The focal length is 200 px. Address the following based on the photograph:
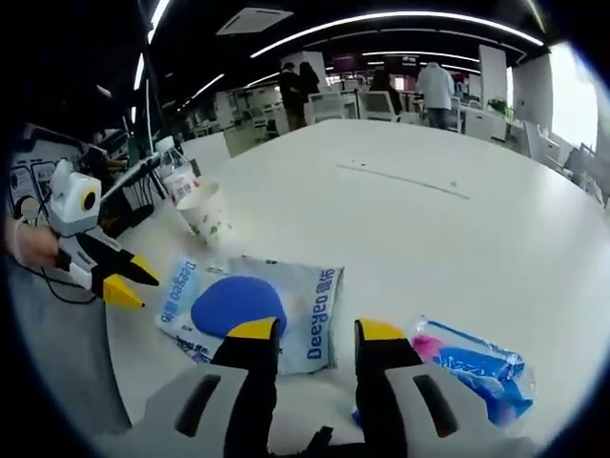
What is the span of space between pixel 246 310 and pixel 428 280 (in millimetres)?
187

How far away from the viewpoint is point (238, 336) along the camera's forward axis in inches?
3.25

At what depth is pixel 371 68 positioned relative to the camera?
2354 millimetres

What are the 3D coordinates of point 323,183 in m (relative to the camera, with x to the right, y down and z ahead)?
(0.018, -0.092, 0.378)

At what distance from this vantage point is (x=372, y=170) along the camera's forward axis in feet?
1.298

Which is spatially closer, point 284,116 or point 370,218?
point 370,218

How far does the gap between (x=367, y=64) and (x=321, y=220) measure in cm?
347.3

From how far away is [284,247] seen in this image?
257mm

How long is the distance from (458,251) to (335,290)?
0.533 ft

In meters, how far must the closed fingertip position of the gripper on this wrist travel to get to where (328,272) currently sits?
0.068

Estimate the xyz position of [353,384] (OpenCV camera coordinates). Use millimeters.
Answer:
(30, 118, 121)

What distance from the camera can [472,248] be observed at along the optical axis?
7.77 inches

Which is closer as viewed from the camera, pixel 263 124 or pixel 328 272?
pixel 328 272

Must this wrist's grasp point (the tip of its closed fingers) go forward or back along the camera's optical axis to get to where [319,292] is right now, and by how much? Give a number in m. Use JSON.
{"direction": "forward", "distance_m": 0.049}

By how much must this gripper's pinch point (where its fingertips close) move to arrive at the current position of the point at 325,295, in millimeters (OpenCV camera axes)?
(-2, 0, 42)

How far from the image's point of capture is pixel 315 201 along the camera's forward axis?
0.330 metres

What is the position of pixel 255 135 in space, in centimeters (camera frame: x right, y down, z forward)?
(-145.0, -239.3, 444.0)

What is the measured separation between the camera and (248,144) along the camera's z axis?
4.166m

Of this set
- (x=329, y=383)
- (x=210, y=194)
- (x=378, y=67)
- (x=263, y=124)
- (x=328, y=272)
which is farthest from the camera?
(x=263, y=124)

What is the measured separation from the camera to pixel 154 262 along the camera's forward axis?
10.81 inches

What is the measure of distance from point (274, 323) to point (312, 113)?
300.6cm

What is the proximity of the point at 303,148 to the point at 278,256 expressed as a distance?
0.460 m

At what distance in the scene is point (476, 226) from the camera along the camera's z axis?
0.732ft

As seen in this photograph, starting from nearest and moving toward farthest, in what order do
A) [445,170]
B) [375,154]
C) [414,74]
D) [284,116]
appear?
[445,170], [375,154], [414,74], [284,116]

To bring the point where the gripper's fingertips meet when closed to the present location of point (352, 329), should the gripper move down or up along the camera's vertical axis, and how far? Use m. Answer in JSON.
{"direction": "down", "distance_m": 0.031}

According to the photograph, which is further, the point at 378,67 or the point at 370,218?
the point at 378,67

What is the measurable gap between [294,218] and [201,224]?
137mm
